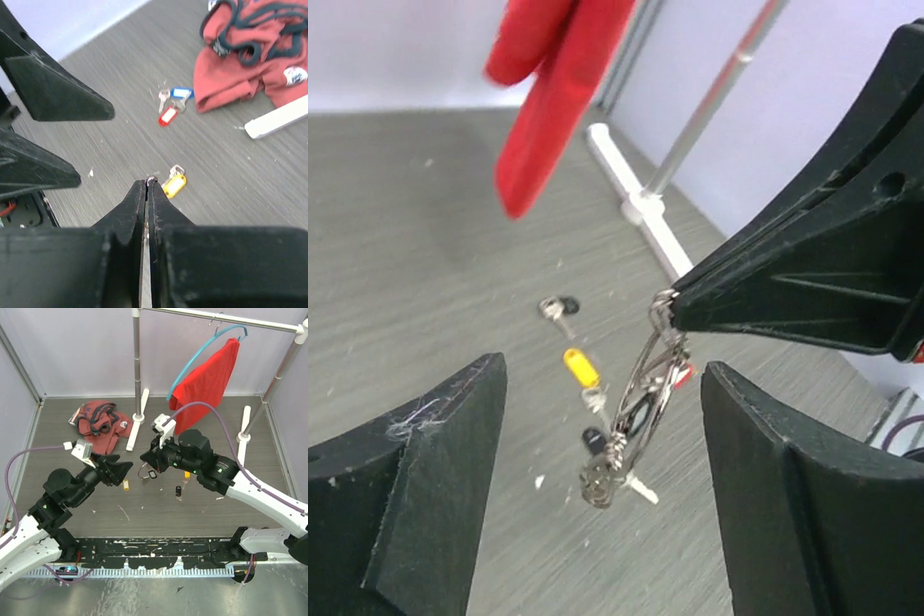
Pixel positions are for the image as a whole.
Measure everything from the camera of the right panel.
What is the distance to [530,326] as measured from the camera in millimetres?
528

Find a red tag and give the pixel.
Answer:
[682, 375]

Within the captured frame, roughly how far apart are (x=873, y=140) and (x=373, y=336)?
419mm

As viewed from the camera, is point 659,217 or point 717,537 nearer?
point 717,537

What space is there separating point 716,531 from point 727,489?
394 mm

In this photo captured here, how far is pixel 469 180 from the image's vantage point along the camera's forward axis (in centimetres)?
63.6

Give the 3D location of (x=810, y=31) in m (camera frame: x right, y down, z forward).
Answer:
(0.274, -0.390, 0.708)

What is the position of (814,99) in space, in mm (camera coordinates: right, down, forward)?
(288, -304, 731)

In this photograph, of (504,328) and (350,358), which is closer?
(350,358)

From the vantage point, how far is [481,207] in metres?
0.613

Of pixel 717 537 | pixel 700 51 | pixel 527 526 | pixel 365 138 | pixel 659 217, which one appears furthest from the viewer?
pixel 700 51

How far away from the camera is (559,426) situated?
0.467m

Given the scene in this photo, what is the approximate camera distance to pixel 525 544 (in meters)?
0.388

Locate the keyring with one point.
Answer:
(646,386)

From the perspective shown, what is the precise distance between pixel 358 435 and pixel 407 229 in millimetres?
501

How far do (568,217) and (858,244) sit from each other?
0.538m

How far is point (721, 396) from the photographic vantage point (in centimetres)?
12.2

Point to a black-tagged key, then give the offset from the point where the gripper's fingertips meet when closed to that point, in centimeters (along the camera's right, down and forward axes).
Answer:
[594, 441], offset (-1.6, 10.7, 32.1)

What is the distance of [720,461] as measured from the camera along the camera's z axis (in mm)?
123

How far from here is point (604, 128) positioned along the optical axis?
81.4 centimetres
